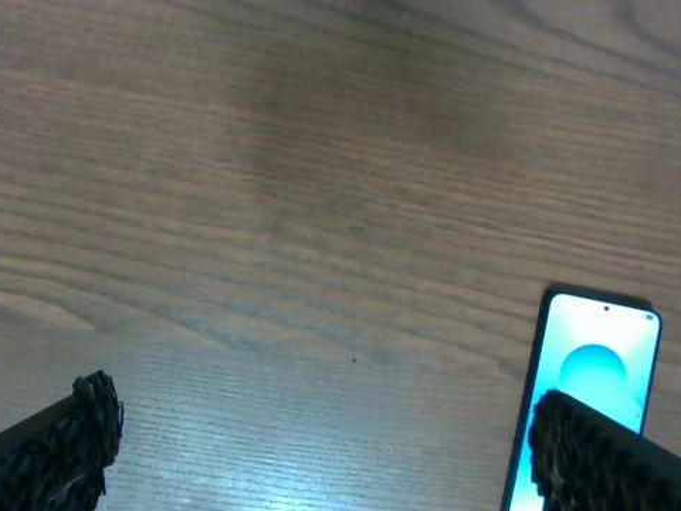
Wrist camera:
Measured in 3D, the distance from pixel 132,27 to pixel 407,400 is 27.5 cm.
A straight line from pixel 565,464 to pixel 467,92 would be 24.6 cm long.
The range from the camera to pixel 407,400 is 28.0 cm.
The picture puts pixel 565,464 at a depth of 8.8 cm.
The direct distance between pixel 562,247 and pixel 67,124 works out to 30.7 cm.
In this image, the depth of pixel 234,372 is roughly 26.8 cm.
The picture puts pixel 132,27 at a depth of 26.5 cm.
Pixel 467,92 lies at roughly 28.7 cm from the camera.
